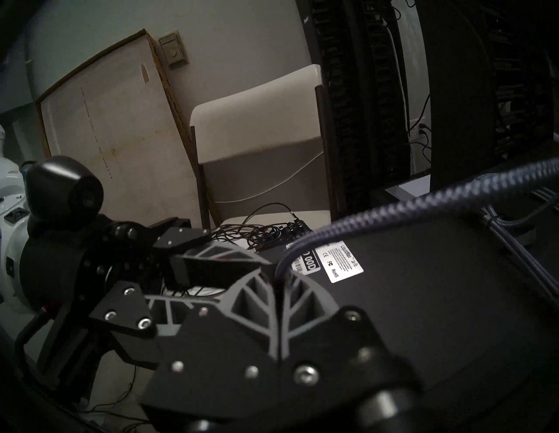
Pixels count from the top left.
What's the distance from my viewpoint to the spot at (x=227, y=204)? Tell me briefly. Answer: 110.5 centimeters from the camera.
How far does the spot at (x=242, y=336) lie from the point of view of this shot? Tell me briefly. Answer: About 6.5 centimeters from the camera.
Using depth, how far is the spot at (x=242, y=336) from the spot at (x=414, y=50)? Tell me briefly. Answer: That's roughly 137.2 centimeters.
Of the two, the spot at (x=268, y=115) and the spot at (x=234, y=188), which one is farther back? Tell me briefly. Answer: The spot at (x=234, y=188).
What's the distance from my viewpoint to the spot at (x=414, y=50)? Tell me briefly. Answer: Maybe 88.5 centimeters.
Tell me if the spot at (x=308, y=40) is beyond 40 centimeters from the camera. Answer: Yes.
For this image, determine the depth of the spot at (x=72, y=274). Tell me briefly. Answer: About 8.6 centimeters from the camera.
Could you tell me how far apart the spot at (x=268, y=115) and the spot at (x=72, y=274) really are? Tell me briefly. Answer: I get 66.9 centimeters.
